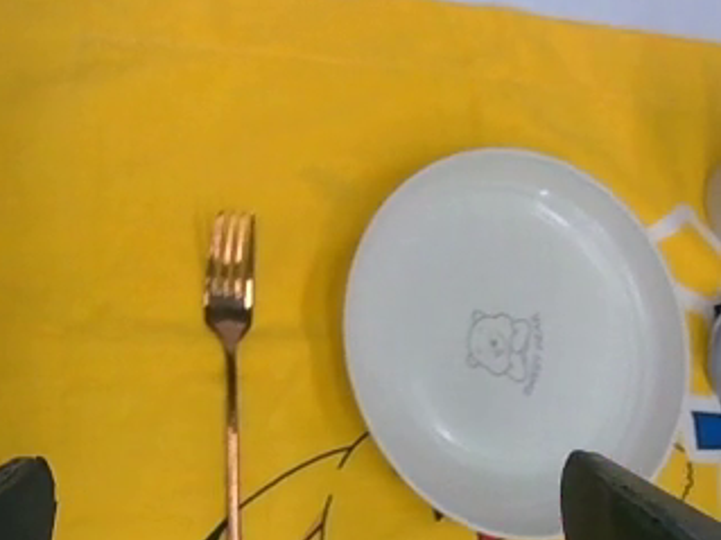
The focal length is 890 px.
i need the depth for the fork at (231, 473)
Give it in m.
0.395m.
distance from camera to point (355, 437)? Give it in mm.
425mm.
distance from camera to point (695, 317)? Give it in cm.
52.2cm.
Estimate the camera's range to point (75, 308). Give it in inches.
15.3in.
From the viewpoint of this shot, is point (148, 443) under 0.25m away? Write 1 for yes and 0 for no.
0
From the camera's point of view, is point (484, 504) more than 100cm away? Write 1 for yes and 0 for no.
0
